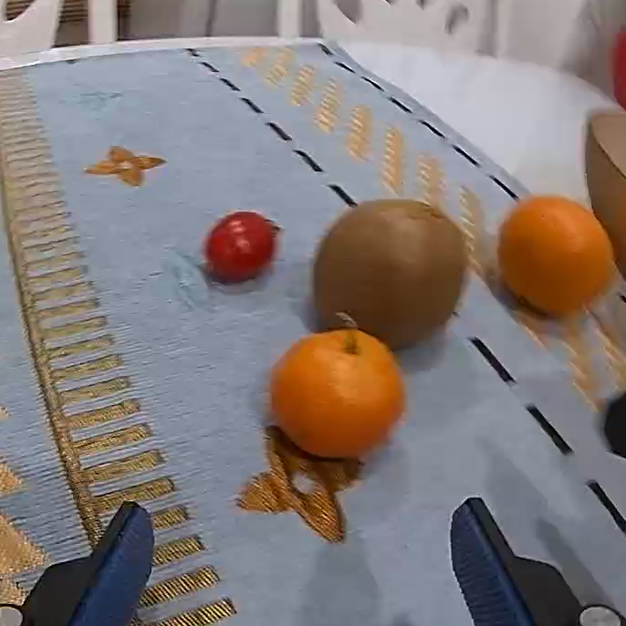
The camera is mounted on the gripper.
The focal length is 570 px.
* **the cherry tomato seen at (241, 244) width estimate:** 28 millimetres.
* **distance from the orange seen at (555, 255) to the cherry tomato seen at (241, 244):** 136 millimetres.
